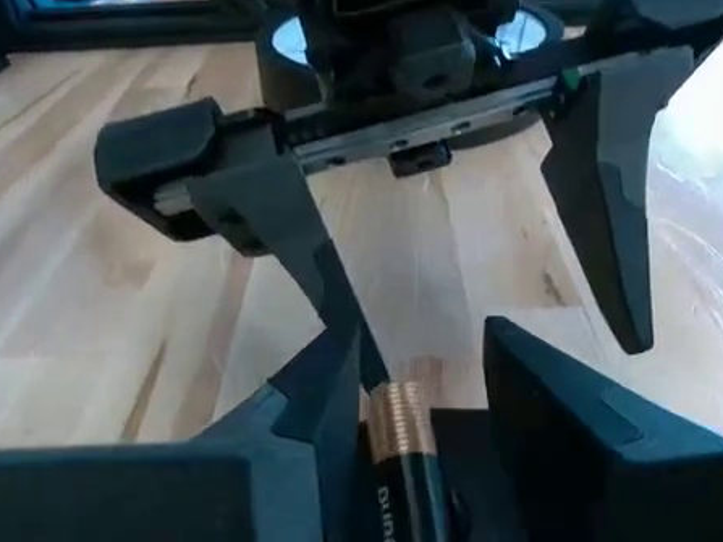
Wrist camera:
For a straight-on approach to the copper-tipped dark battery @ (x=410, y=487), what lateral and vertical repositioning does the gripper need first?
left by 0.5 cm, down by 2.5 cm

